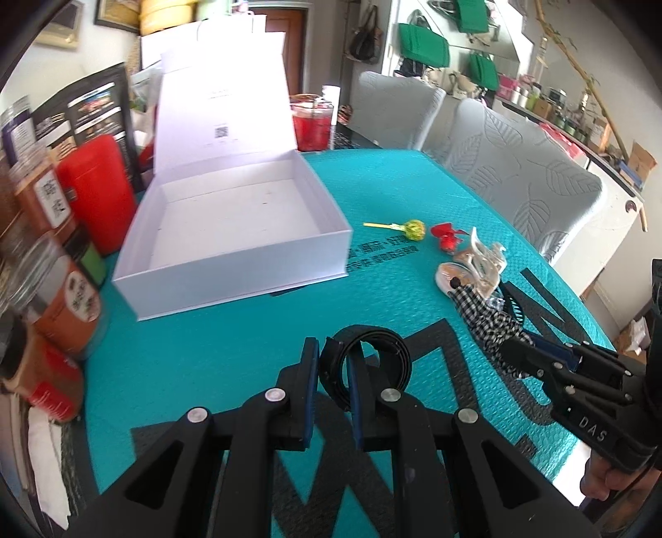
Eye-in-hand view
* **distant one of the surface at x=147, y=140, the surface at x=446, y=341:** The surface at x=147, y=140
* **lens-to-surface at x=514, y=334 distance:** 0.149 metres
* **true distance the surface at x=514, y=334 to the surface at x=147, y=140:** 0.583 metres
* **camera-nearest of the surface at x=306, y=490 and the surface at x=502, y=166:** The surface at x=306, y=490
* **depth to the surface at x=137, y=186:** 0.352 metres
